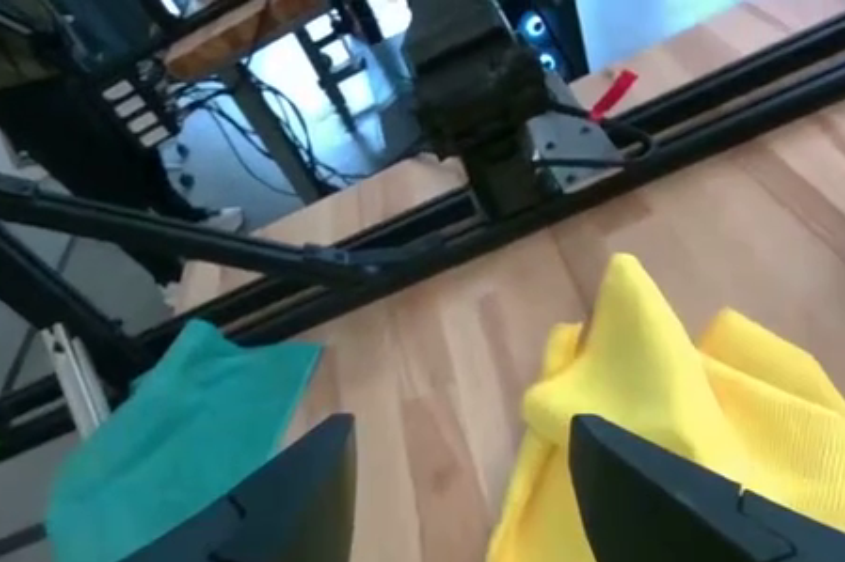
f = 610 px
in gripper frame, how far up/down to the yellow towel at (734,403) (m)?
0.078 down

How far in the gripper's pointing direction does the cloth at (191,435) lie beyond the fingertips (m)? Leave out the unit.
0.322

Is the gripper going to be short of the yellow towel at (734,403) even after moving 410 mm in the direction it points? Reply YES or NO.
NO.

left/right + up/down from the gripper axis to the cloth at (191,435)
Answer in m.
0.189 to the left, then 0.183 down

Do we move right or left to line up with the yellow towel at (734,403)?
right

